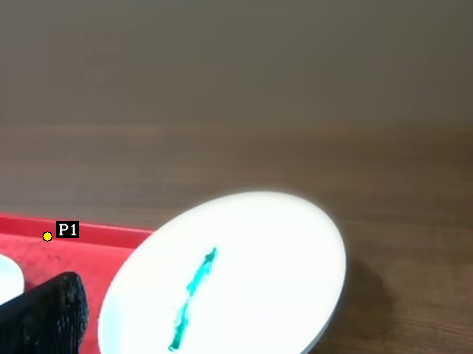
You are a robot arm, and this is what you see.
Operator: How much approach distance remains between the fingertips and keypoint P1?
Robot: 27.8 centimeters
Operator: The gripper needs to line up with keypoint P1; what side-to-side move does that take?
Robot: 25.1 centimeters to the left
